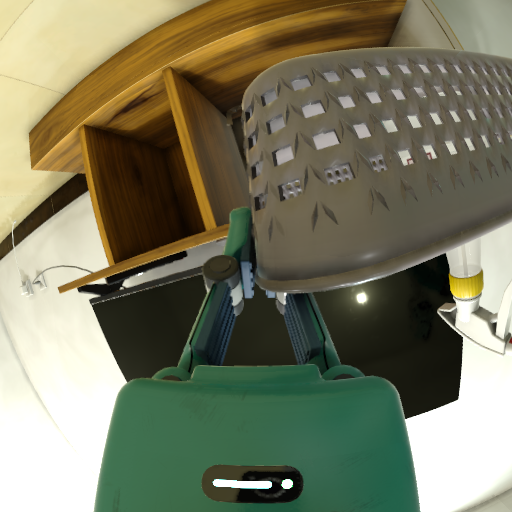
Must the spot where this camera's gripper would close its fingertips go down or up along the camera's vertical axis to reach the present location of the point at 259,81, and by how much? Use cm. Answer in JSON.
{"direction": "up", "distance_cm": 5.3}

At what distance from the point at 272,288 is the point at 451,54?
0.409 feet

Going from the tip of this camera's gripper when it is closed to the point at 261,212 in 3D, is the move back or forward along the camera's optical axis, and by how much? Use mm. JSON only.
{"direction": "back", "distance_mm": 50}

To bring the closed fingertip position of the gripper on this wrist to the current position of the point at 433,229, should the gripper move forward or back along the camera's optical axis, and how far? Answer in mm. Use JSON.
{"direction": "back", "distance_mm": 74}

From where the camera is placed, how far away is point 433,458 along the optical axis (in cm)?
76.0

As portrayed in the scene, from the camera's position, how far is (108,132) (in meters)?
0.490

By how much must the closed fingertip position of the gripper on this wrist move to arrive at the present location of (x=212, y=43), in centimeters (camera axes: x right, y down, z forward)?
(-7.4, -34.6, 19.5)

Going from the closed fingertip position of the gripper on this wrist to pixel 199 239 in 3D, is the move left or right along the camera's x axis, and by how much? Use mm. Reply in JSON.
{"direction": "left", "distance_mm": 89}

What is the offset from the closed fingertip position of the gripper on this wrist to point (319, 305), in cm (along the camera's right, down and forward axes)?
(13.1, 11.2, 39.4)

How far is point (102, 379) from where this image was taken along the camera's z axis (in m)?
1.039

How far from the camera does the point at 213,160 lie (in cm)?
45.9

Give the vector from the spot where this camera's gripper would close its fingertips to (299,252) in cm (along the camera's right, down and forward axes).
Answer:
(1.1, 0.7, -6.2)

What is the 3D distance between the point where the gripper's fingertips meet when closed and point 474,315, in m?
0.197

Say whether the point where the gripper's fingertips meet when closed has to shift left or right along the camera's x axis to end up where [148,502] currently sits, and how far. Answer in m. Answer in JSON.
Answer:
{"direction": "left", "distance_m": 0.022}

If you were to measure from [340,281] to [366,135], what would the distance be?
0.750 ft

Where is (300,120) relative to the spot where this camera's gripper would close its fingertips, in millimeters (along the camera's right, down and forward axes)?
(12, -32, -66)

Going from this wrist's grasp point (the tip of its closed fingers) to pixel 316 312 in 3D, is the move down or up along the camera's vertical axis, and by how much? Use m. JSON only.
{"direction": "down", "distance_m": 0.029}

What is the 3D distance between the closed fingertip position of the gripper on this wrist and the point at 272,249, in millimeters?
54

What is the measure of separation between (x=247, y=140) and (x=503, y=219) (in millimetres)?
95

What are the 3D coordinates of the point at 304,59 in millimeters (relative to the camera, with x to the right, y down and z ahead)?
(16, -67, 70)
